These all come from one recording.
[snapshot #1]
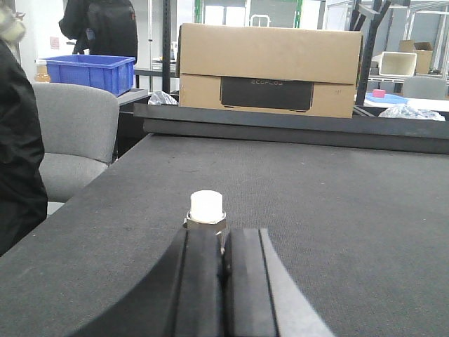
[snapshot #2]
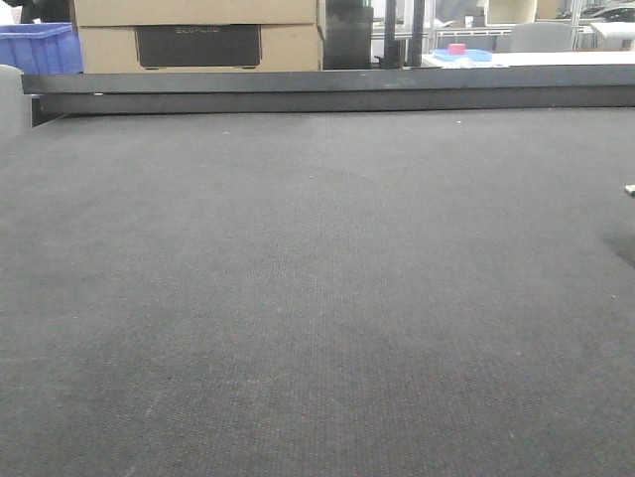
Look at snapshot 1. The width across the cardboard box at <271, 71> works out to 0.21m.
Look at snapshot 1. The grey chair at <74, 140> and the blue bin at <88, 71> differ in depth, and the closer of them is the grey chair.
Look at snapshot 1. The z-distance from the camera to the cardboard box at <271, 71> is 0.86m.
